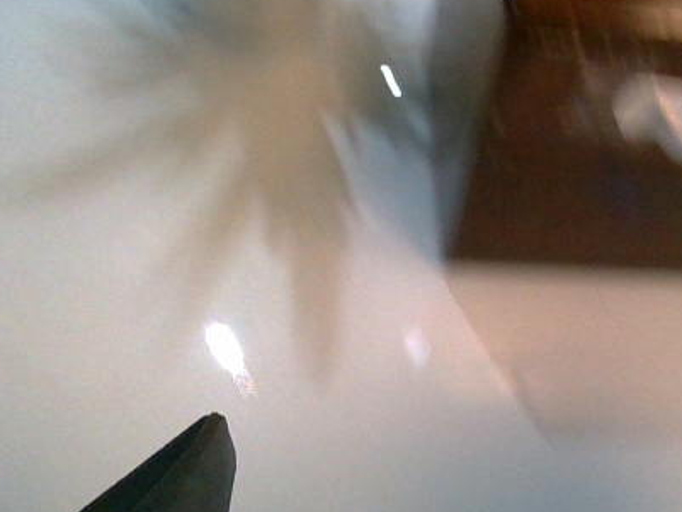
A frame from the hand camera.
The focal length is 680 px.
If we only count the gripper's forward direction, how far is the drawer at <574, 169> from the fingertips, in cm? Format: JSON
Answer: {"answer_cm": 31.9}
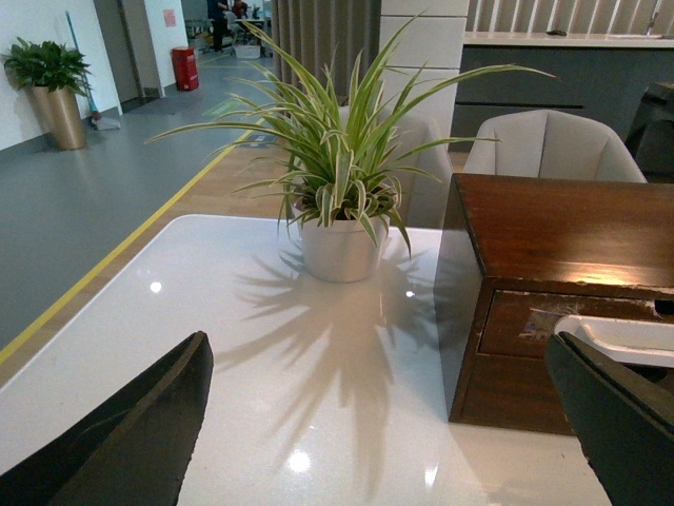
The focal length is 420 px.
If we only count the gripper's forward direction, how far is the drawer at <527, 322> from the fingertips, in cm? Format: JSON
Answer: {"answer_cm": 22.7}
